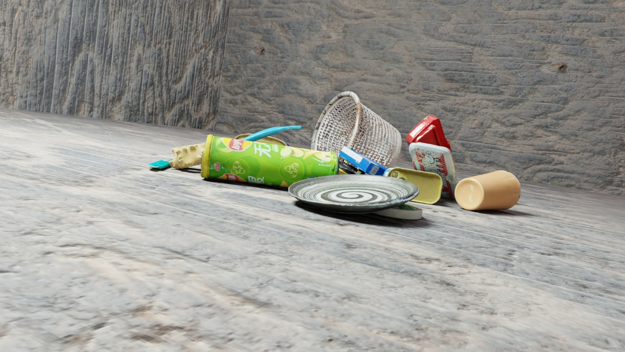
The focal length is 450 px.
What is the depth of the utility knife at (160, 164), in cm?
79.9
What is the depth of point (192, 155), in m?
0.81
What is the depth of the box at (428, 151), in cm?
90.7
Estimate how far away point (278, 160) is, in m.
0.70
